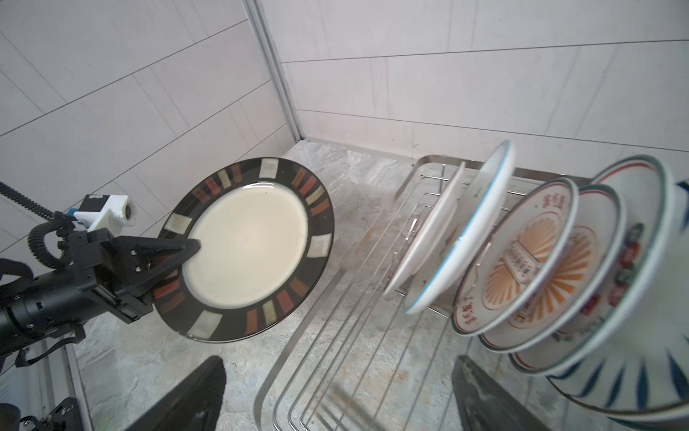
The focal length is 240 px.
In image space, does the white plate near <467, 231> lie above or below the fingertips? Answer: above
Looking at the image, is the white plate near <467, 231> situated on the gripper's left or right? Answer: right
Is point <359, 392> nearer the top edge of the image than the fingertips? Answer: no
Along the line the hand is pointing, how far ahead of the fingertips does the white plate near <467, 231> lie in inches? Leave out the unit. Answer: 4.2
